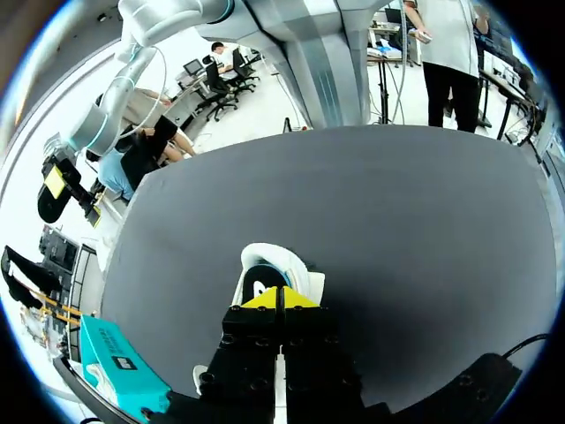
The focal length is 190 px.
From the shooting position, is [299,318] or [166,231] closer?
[299,318]

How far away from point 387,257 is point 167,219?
539mm

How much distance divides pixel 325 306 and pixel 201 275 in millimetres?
237

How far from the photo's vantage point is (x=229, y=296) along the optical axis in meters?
0.288

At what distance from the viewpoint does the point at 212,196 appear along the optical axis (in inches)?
17.04

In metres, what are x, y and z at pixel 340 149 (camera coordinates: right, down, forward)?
(0.124, -0.139, 0.360)

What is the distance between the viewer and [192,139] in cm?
274.1

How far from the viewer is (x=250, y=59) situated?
442.3cm

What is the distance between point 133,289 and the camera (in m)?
0.390

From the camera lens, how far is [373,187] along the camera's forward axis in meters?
0.291

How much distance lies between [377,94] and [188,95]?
11.590ft

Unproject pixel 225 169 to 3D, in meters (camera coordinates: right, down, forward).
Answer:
(-0.148, -0.125, 0.469)

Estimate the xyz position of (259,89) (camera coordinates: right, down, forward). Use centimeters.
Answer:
(-41.5, -237.2, 290.1)

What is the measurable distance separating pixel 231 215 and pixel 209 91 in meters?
3.631

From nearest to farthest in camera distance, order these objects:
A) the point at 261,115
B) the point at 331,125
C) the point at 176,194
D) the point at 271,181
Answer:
the point at 271,181 → the point at 176,194 → the point at 331,125 → the point at 261,115

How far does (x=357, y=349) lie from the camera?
0.183 m

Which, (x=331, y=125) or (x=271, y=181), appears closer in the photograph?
(x=271, y=181)

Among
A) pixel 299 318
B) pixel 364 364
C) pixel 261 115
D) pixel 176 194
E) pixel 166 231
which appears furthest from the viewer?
pixel 261 115

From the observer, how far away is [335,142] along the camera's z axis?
0.377 m

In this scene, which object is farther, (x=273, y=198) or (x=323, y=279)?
(x=273, y=198)

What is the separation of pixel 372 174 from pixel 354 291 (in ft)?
0.677

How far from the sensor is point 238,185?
16.34 inches

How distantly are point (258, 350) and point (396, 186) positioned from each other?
1.038 feet
